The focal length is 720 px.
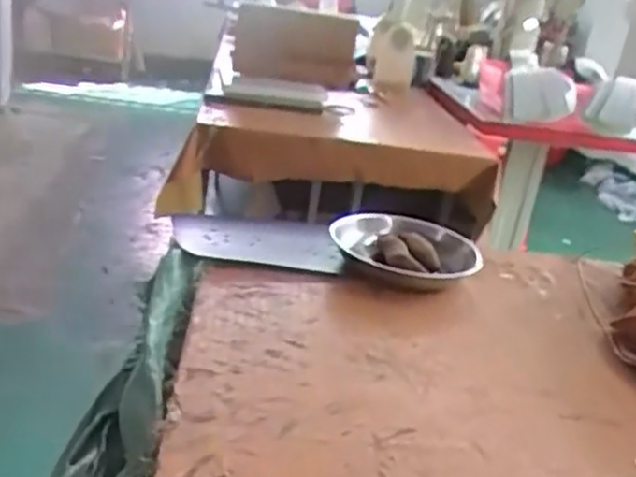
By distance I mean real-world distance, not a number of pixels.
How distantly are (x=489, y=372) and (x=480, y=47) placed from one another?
180.0 cm

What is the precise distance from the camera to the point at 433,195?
67.37 inches

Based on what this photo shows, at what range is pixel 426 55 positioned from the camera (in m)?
2.33

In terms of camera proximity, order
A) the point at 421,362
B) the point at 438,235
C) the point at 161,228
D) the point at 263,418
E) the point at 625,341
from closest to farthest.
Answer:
the point at 263,418 → the point at 421,362 → the point at 625,341 → the point at 438,235 → the point at 161,228

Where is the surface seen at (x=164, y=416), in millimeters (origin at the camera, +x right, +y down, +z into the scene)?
(-137, 159, 633)

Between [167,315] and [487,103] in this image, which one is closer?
[167,315]

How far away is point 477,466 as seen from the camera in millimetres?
637

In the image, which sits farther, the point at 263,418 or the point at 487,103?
the point at 487,103

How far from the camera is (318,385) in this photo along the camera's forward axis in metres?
0.70

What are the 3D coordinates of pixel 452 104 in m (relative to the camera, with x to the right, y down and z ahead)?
(0.436, -0.437, 2.362)

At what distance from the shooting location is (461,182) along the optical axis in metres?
1.67

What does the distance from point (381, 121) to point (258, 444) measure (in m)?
1.60

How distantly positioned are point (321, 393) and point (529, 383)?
9.39 inches

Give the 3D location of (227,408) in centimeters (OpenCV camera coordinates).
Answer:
(-8.3, 15.5, 65.3)

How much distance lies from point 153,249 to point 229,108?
107.2cm

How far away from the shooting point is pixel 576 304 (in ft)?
3.23

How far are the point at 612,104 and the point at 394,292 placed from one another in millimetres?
1166

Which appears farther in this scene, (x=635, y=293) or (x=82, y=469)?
(x=635, y=293)

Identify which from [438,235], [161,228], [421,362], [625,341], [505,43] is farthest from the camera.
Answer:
[161,228]

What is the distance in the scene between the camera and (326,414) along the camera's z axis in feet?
2.19

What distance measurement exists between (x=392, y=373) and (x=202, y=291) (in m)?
0.25

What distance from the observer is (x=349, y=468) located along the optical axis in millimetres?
603

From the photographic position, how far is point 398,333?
83.3 centimetres
